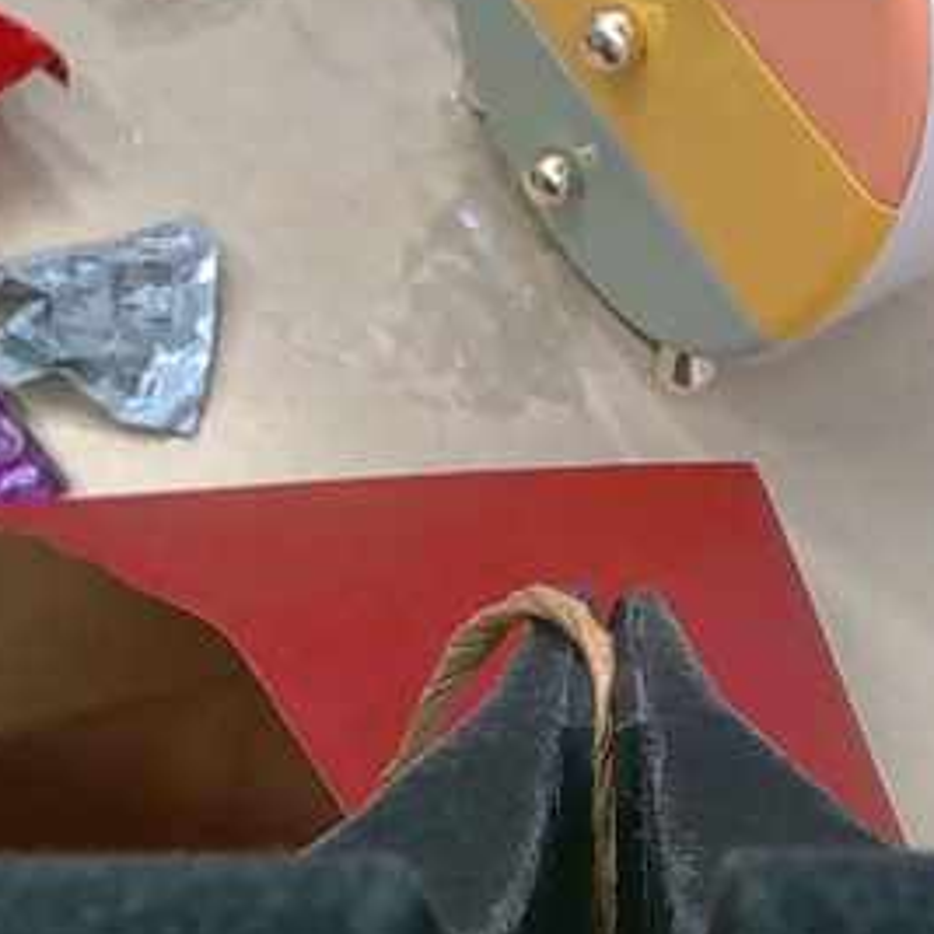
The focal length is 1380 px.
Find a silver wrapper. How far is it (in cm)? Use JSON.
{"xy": [113, 313], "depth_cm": 48.5}
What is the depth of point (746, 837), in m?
0.082
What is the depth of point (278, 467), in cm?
50.3
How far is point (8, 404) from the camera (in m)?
0.472
